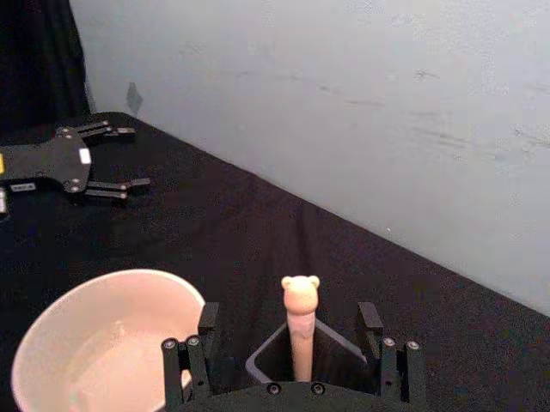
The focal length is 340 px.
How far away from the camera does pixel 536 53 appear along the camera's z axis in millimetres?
303

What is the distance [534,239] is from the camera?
0.365 m

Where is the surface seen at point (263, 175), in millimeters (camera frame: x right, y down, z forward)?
(-17, -54, 598)

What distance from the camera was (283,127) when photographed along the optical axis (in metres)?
0.527

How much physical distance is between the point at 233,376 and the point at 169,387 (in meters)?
0.209

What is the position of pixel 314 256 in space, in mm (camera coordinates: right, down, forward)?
(54, 64, 436)

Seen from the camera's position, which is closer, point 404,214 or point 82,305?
point 82,305

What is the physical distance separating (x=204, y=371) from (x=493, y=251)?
1.305 ft

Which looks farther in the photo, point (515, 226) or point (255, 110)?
point (255, 110)

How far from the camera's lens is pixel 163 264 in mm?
409

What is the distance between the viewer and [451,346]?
1.112ft

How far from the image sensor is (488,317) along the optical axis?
0.372 meters

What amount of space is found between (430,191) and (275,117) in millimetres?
253

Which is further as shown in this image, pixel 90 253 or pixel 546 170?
pixel 90 253

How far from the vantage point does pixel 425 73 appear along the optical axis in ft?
1.206

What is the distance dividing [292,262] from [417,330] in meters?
0.158

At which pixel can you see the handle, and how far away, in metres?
(298, 336), 0.193 metres

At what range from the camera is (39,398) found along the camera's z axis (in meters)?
0.233
